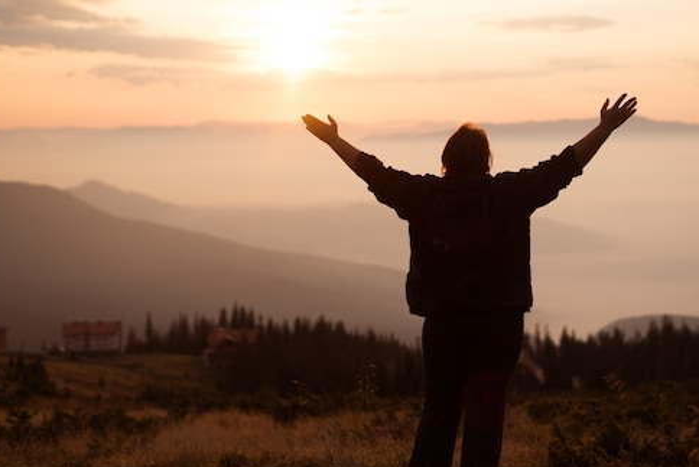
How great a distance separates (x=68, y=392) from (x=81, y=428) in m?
56.0

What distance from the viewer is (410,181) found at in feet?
25.0

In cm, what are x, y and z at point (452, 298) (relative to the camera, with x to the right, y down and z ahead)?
(78, 49, 741)

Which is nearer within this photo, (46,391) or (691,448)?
(691,448)

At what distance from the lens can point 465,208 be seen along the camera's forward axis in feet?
24.5

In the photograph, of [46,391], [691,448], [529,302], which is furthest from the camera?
[46,391]

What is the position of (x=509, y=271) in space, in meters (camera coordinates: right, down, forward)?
(1.21, 0.28, 7.43)

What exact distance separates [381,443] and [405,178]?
4.11 metres

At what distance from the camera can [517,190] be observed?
7420 mm

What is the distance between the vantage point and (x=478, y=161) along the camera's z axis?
300 inches

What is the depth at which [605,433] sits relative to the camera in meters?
9.36

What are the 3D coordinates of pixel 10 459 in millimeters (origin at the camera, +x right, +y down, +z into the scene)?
(-3961, 2637, 11751)

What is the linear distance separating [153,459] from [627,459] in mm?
5630

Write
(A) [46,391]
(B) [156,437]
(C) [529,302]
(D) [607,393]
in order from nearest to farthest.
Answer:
(C) [529,302] → (B) [156,437] → (D) [607,393] → (A) [46,391]

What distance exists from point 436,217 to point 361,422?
5.78 metres

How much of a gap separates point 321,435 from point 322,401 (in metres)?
6.07

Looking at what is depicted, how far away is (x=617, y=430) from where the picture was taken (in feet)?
30.7

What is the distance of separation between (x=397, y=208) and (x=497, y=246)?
850 mm

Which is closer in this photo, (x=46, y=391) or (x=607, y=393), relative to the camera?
(x=607, y=393)

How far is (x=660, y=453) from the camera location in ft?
29.6

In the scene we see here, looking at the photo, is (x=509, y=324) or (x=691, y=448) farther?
(x=691, y=448)

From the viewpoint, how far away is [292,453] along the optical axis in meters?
10.9

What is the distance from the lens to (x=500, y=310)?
291 inches
